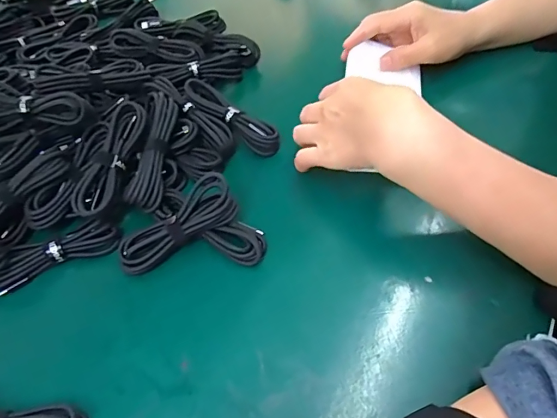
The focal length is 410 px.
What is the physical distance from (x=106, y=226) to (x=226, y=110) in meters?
0.160

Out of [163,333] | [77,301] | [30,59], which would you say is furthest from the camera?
[30,59]

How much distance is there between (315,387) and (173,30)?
0.447 m

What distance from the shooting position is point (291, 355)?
1.001 ft

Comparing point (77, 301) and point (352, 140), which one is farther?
point (77, 301)

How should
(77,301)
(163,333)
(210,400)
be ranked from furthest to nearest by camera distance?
1. (77,301)
2. (163,333)
3. (210,400)

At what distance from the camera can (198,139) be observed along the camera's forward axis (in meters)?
0.414

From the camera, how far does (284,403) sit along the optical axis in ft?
0.929

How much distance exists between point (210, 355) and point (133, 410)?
65mm

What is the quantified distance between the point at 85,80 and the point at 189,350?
276mm

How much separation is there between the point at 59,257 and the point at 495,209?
1.134 feet

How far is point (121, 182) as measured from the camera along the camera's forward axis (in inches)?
14.55

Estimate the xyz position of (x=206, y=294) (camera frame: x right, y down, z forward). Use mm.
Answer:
(-59, 71, 339)

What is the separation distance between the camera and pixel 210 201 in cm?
34.6

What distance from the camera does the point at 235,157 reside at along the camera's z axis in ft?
1.347

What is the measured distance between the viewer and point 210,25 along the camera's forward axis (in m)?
0.534

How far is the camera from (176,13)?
2.597 feet

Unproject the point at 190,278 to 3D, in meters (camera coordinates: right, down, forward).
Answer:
(-0.075, 0.060, 0.349)

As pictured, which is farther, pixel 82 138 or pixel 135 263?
pixel 82 138

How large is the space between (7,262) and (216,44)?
330mm

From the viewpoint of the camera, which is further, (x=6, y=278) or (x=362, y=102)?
(x=6, y=278)

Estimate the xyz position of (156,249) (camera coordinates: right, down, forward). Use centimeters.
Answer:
(-10.2, 3.4, 34.4)

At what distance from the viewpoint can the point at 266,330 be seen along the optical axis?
31.7cm
